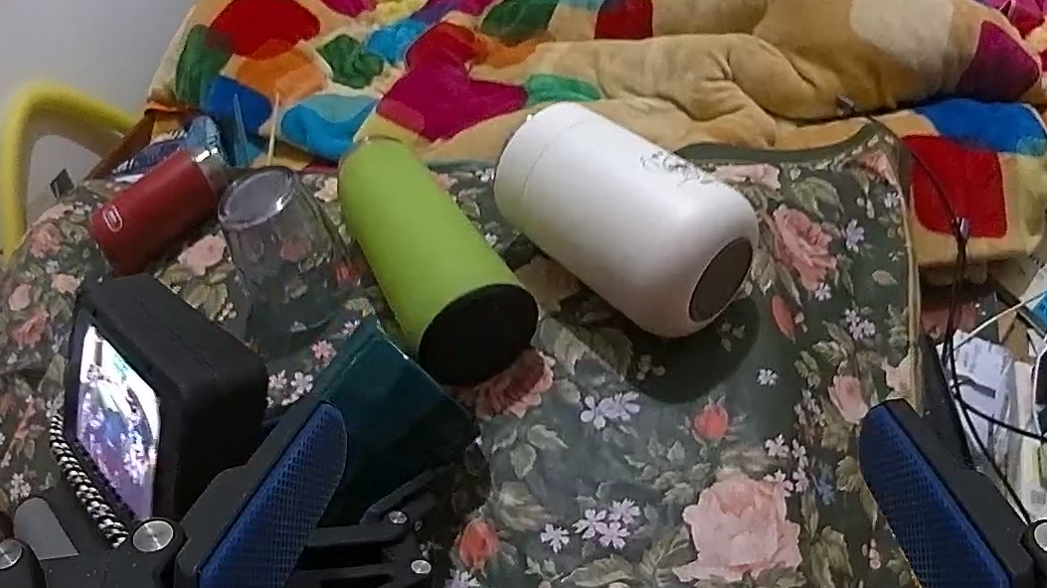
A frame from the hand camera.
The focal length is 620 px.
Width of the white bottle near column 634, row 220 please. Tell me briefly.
Approximately 7.8 cm.
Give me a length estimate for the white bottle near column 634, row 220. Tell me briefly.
around 14.5 cm
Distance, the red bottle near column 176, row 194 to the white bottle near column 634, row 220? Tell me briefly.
About 36.1 cm apart.
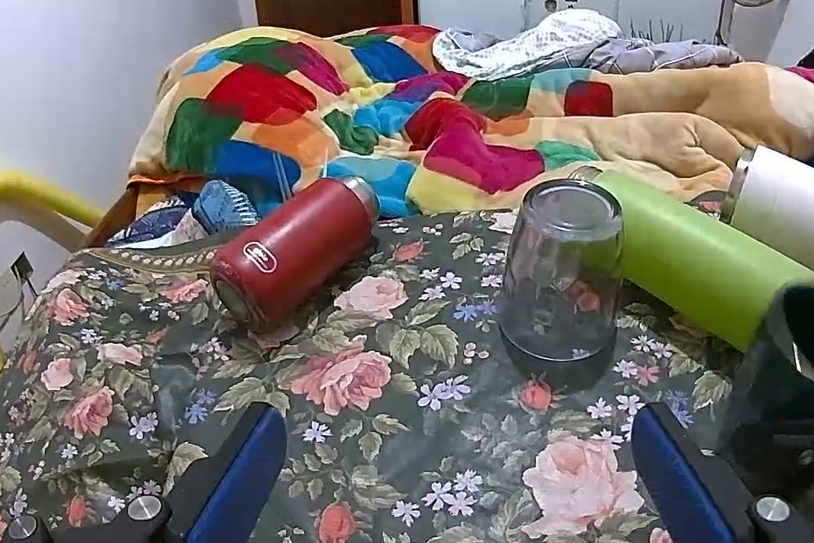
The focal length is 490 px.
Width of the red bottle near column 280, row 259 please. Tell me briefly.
Approximately 5.6 cm.
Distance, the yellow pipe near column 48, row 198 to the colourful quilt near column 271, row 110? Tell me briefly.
About 88.1 cm apart.
